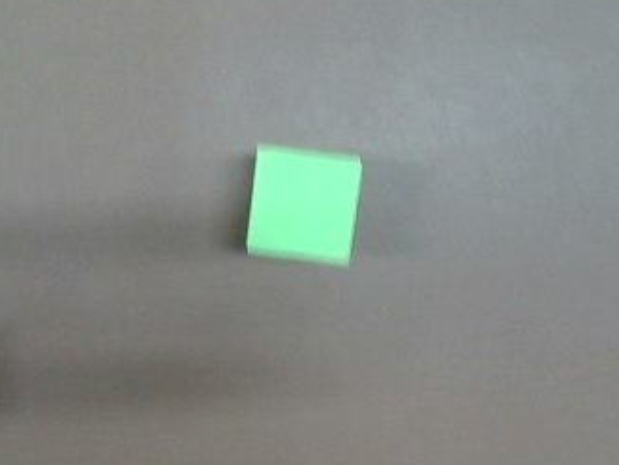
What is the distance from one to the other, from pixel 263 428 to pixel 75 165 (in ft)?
0.719

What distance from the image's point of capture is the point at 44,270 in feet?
1.604

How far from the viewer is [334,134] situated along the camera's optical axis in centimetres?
48.6

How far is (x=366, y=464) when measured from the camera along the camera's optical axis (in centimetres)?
50.4

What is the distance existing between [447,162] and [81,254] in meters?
0.252

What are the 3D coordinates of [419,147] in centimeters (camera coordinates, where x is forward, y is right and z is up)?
(48.8, 7.2, 5.5)

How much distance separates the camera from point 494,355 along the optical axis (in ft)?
1.640

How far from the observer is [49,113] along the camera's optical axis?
0.481m

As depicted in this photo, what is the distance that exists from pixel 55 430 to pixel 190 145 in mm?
222

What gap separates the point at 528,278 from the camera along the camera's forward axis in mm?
496

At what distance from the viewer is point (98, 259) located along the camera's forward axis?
0.489 m

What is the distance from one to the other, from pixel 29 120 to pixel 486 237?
1.023ft

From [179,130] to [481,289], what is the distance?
0.748 feet

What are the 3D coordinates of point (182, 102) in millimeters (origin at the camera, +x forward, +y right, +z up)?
(483, -82, 83)

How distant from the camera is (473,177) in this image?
1.608 ft

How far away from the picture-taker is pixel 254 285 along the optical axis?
493 millimetres

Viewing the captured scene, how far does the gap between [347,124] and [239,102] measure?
72 mm

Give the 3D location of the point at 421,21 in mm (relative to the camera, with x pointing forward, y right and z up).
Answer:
(482, 71, 132)
